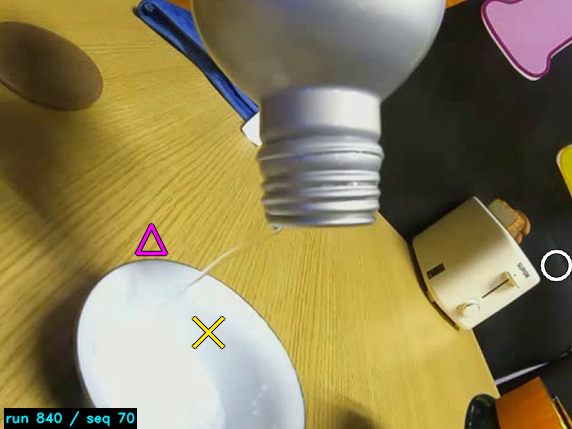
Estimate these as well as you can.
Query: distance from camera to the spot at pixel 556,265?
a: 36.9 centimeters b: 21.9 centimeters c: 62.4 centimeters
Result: c
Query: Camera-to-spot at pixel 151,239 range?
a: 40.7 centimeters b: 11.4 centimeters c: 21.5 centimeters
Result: c
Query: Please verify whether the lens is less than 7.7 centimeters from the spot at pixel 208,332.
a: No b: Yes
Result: a
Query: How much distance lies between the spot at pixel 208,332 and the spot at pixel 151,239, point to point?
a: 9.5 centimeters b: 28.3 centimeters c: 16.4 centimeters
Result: a
